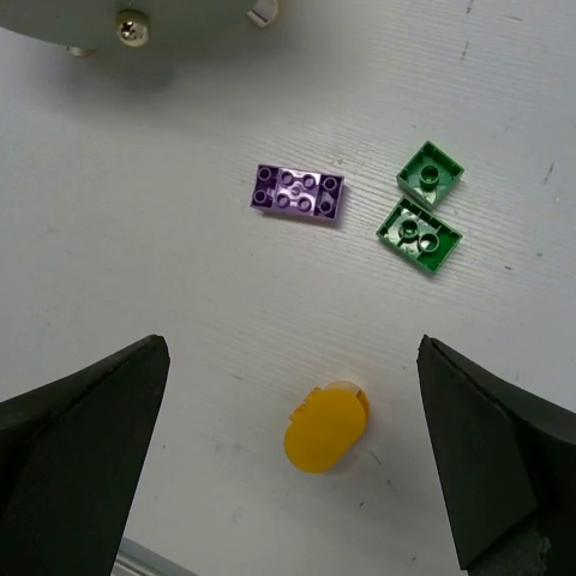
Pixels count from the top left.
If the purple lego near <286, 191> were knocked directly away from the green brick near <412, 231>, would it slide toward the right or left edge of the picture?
Left.
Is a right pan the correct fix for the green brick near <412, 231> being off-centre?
Yes.
